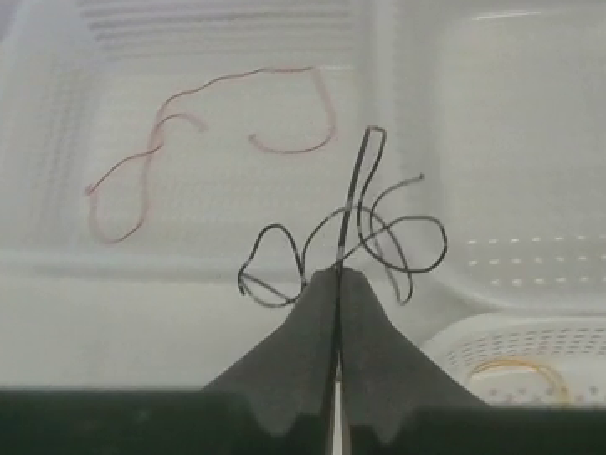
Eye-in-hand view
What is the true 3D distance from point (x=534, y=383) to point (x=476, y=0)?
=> ~354 mm
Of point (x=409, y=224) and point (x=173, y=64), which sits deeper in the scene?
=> point (x=173, y=64)
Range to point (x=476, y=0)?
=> ~598 mm
